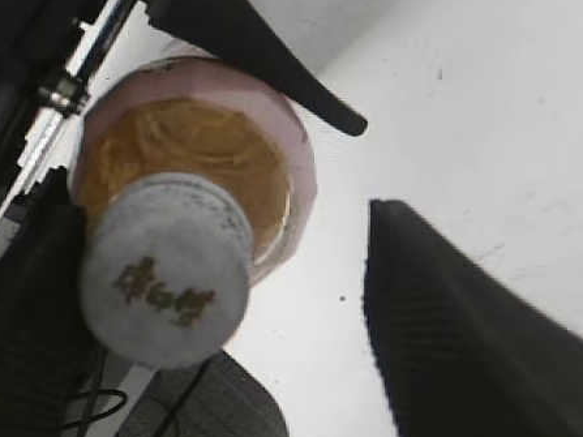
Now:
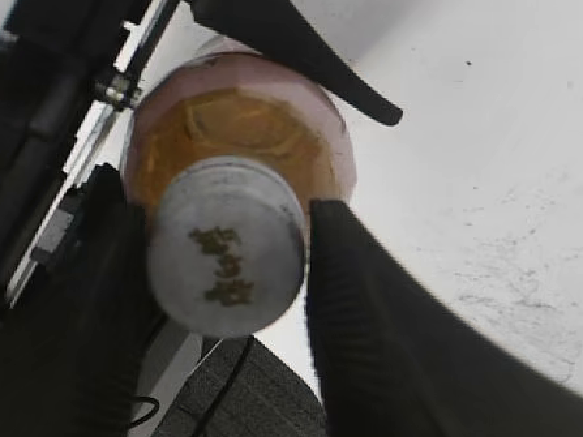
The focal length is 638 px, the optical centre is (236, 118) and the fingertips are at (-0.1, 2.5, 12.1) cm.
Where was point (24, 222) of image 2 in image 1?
out of view
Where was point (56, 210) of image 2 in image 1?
[2, 218]
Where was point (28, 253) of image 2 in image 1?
out of view
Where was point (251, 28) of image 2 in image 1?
[208, 32]
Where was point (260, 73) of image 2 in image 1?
[218, 81]
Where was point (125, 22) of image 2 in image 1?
[79, 22]
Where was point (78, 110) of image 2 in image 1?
[22, 115]
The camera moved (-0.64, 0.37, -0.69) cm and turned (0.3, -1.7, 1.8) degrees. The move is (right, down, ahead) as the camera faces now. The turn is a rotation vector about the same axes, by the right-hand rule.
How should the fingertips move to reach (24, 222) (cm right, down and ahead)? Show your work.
Same point in image 1: out of view, so can't triangulate
Depth ≈ 17.4 cm
Right of the camera = (x − centre x) × depth / focal length = (24 − 236) × 17.4 / 638 = -5.8 cm
Down from the camera = (y − centre y) × depth / focal length = (222 − 118) × 17.4 / 638 = 2.8 cm
From the fingertips = (right, down, depth) − fingertips = (-5.8, 2.8, 17.4) − (-0.1, 2.5, 12.1) = (-5.7, 0.3, 5.3) cm
Is that point where the fingertips would close? no
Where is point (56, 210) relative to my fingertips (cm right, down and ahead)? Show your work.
Same point in image 1: (2, 218)
Lens distortion: small
Without the rotation = (2, 218) rotated by (-0.3, 1.7, -1.8) degrees = (26, 227)
Disparity in x = 26 − 56 = -30 px
Pixels from centre = 26 − 236 = -210 px
Depth = (focal length × move right − pixels from centre × move ahead) / disparity = (638 × (-0.64) − (-210) × (-0.69)) / (-30) = (-408.32 − 144.9) / (-30) = -553.22 / (-30) = 18.4 cm
Right of the camera = (x − centre x) × depth / focal length = (56 − 236) × 18.4 / 638 = -5.2 cm
Down from the camera = (y − centre y) × depth / focal length = (210 − 118) × 18.4 / 638 = 2.7 cm
From the fingertips = (right, down, depth) − fingertips = (-5.2, 2.7, 18.4) − (-0.1, 2.5, 12.1) = (-5.1, 0.2, 6.3) cm
Is that point where the fingertips would close? no
